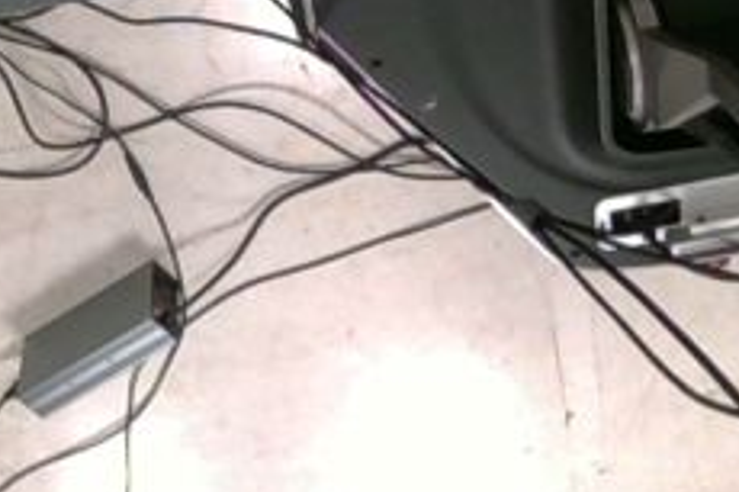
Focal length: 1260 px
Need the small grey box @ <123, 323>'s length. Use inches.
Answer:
The overall length of the small grey box @ <123, 323> works out to 9.6 inches.
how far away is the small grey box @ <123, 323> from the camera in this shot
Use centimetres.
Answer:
In camera coordinates, the small grey box @ <123, 323> has a depth of 155.4 centimetres.
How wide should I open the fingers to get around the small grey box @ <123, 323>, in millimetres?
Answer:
A grasp on the small grey box @ <123, 323> requires a jaw opening of about 102 millimetres.
